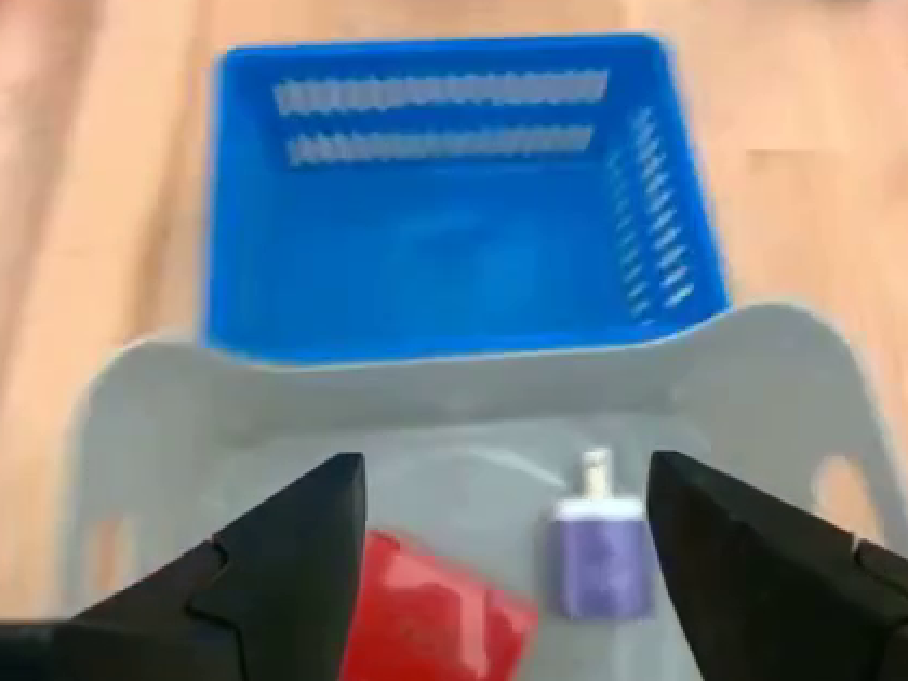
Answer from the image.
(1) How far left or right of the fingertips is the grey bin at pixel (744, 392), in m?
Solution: right 0.081 m
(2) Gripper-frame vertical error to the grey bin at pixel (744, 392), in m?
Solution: down 0.025 m
